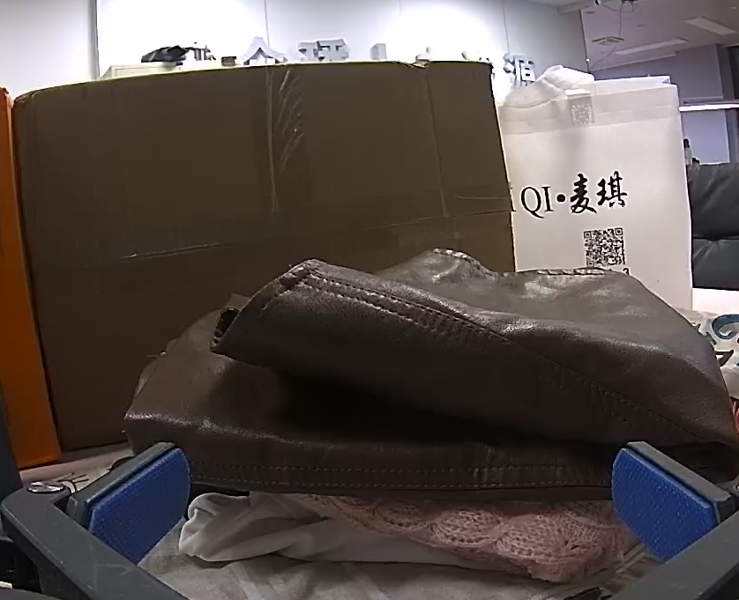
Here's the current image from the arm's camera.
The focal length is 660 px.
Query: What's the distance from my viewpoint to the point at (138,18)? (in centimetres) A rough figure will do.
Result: About 350 cm from the camera.
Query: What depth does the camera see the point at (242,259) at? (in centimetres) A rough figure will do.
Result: It's 49 cm away.
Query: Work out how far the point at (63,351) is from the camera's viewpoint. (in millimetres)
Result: I'd say 444 mm.
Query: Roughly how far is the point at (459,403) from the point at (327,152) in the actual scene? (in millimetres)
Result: That's roughly 328 mm.
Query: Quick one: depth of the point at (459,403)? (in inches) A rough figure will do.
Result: Around 9 in.
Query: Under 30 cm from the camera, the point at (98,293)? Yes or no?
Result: No
